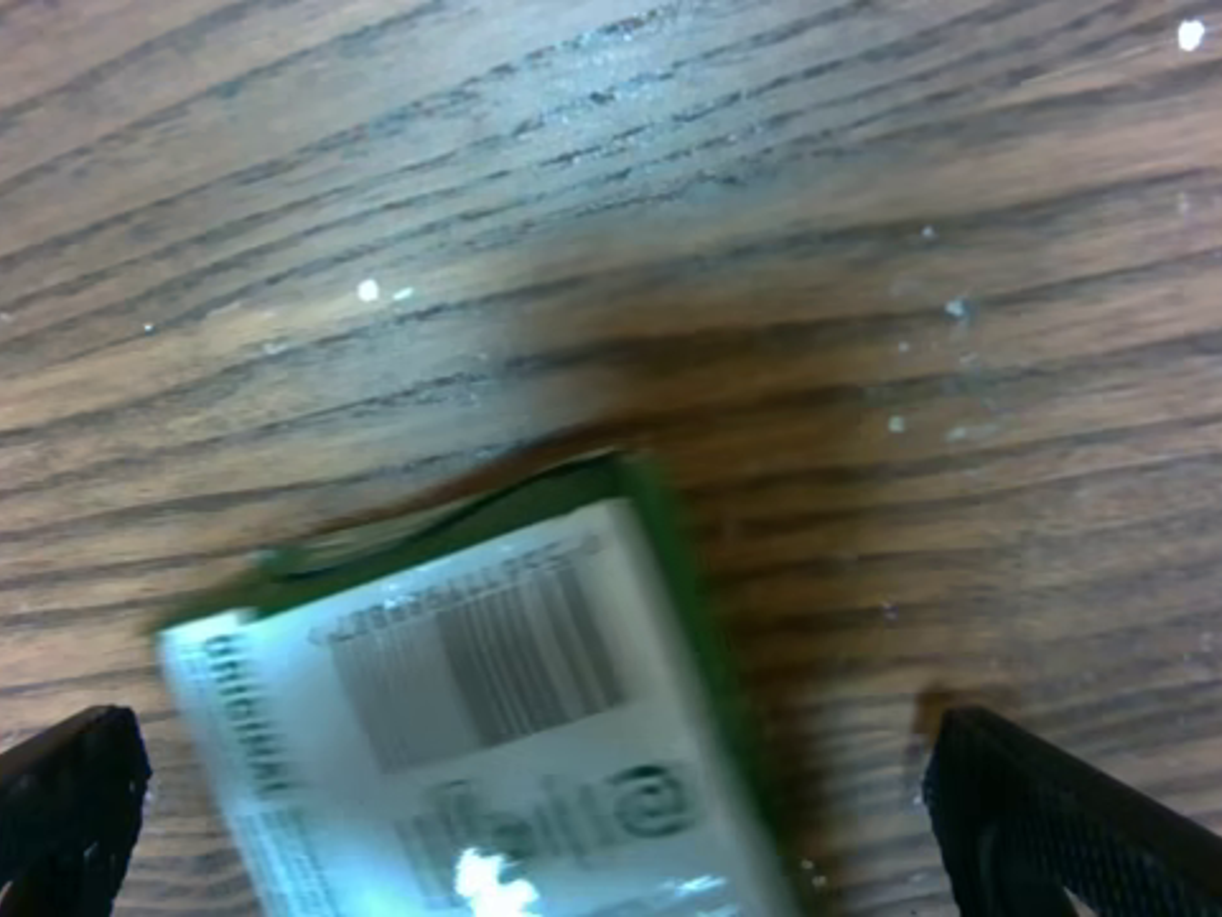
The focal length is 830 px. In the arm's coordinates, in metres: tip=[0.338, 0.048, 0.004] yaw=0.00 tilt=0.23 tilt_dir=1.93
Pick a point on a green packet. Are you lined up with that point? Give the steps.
Green packet: at (479, 689)
Going straight down, the gripper lands at: (523, 758)
Gap right in the picture ≈ -0.004 m
Gap up in the picture ≈ 0.011 m
Picture right, in the arm's axes = (cos(yaw), sin(yaw)) = (cos(0.00), sin(0.00)) = (1.000, 0.000)
Picture up, in the arm's axes = (-sin(yaw), cos(yaw)) = (0.000, 1.000)
Move = gap right × picture right + gap up × picture up = -0.004 × (1.000, 0.000) + 0.011 × (0.000, 1.000) = (-0.004, 0.011) m
Goal = tip + move = (0.338, 0.048) + (-0.004, 0.011) = (0.334, 0.059) m
Length of the move = √((-0.004)² + 0.011²) = 0.012 m
Lined up (within 0.02 m)? 0.012 < 0.02, so yes
